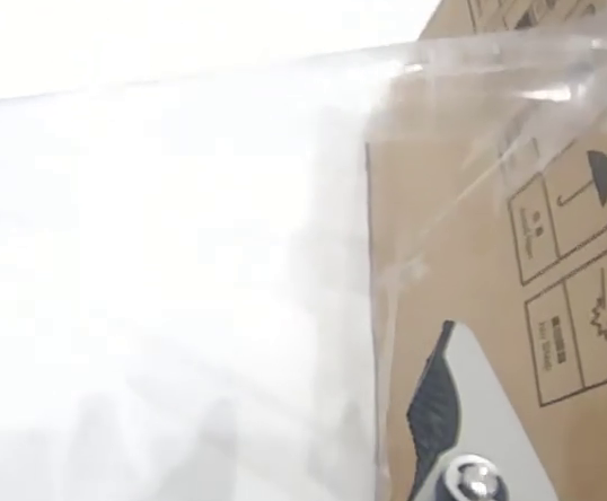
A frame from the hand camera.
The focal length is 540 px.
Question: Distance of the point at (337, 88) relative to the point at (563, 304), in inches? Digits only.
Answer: 9.1

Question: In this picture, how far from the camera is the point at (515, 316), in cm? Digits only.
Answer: 19.3

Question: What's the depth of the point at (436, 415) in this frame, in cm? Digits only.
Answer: 11.1

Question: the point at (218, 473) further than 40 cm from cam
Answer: No.

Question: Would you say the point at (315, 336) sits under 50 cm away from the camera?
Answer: Yes.

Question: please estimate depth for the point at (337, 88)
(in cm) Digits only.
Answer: 36.6

